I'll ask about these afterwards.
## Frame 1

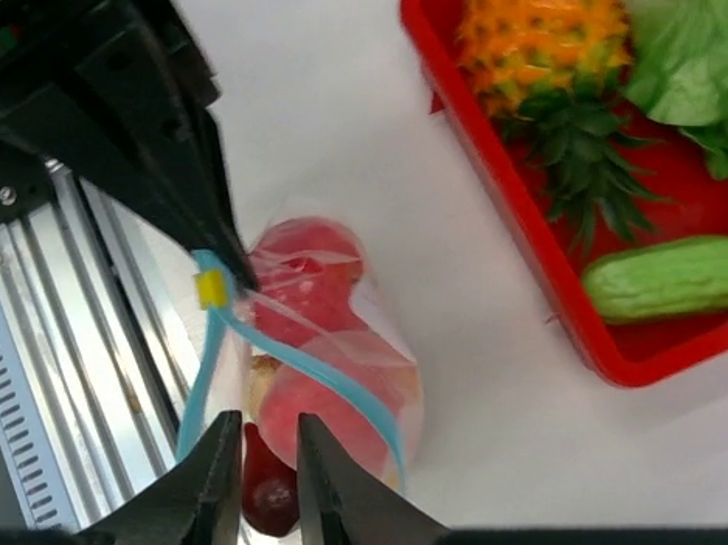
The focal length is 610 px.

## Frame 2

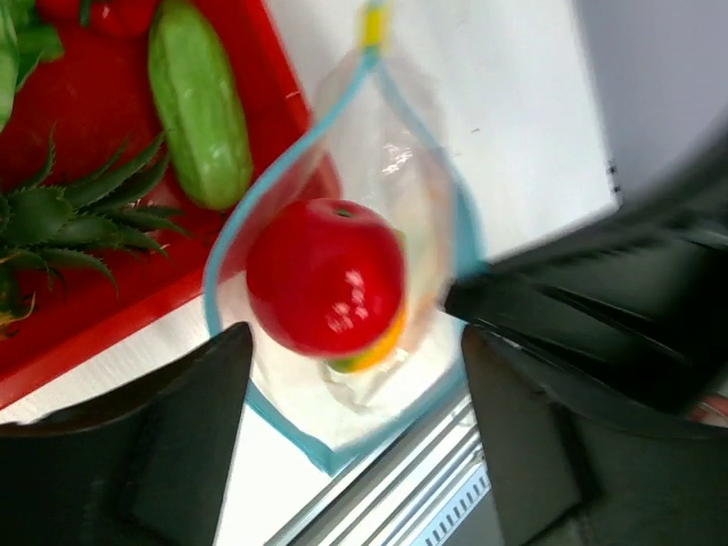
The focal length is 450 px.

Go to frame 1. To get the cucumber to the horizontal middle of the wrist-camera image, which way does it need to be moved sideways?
Left
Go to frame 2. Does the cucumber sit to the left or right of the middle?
Left
